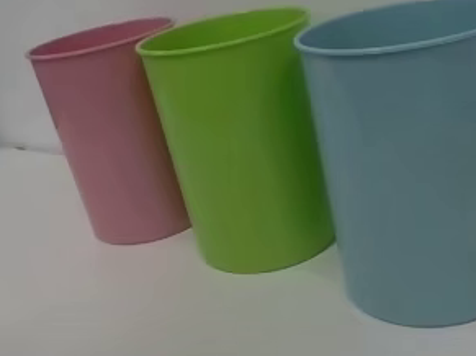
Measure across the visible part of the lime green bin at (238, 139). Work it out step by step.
Actual span ≈ 26.7 cm
Opposite edges: (222, 17), (249, 273)
Span in pixels = √((249 - 222)² + (273 - 17)²) = 257 px
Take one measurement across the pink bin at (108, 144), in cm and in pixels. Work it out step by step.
Actual span ≈ 26.5 cm
Opposite edges: (97, 28), (140, 243)
Span in pixels = √((140 - 97)² + (243 - 28)²) = 219 px
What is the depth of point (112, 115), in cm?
65.8
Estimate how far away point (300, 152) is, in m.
0.59
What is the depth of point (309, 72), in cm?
45.8
